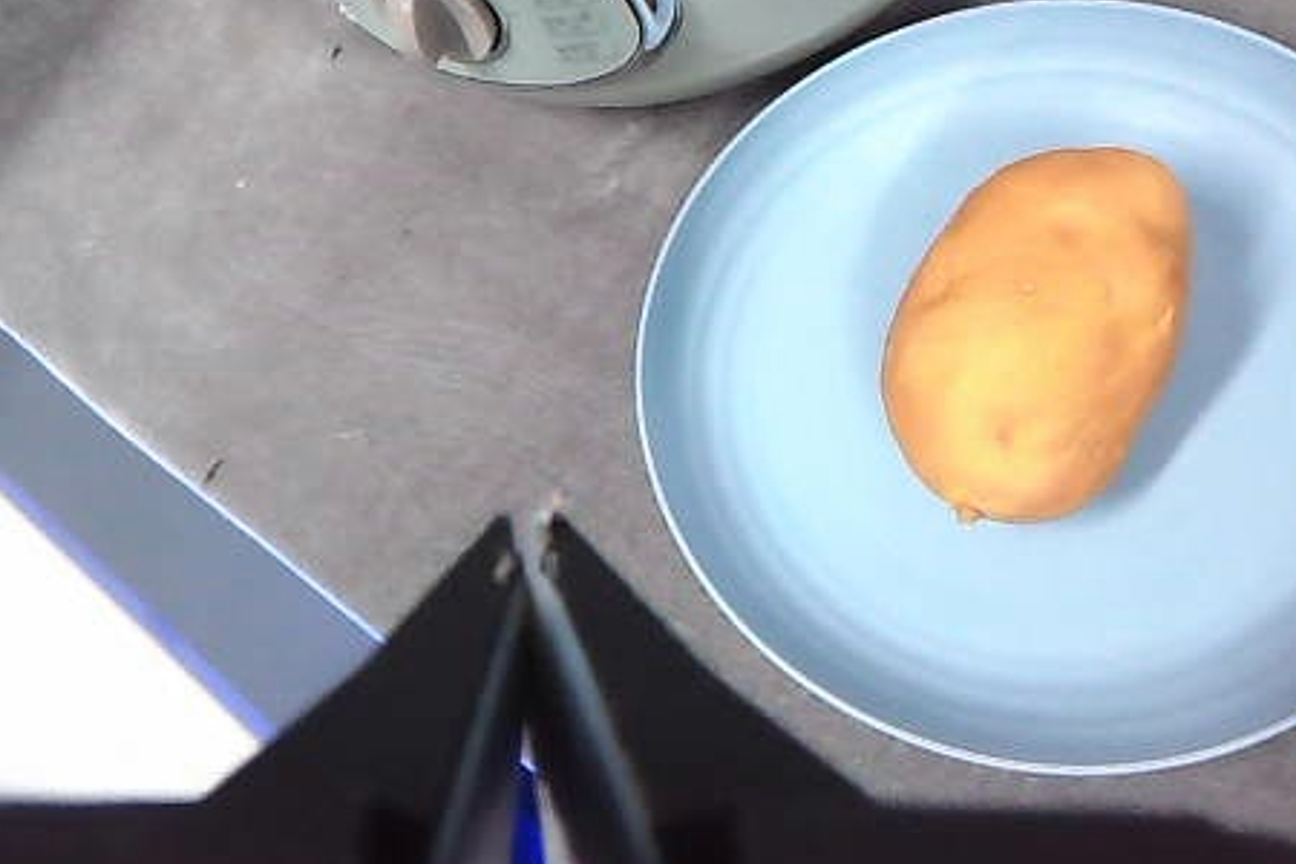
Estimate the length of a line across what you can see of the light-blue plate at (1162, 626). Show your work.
Real size ≈ 19.8 cm
Edges: (1032, 4), (1032, 767)
Size in pixels = 767 - 4 = 763 px
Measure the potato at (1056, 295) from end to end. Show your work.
Real size ≈ 9.2 cm
Edges: (950, 502), (1131, 151)
Size in pixels = √((1131 - 950)² + (502 - 151)²) = 395 px
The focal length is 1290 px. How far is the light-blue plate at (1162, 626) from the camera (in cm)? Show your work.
Depth = focal length · real size / size in pixels = 1290 · 19.8 / 763 = 33.5 cm
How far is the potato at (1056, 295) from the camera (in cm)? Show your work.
Depth = focal length · real size / size in pixels = 1290 · 9.2 / 395 = 30.0 cm
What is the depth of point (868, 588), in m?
0.334
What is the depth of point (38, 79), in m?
0.530
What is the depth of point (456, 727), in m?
0.088
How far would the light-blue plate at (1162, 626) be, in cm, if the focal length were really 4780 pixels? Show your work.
Depth = focal length · real size / size in pixels = 4780 · 19.8 / 763 = 124.0 cm
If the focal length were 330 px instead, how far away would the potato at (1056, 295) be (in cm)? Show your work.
Depth = focal length · real size / size in pixels = 330 · 9.2 / 395 = 7.7 cm
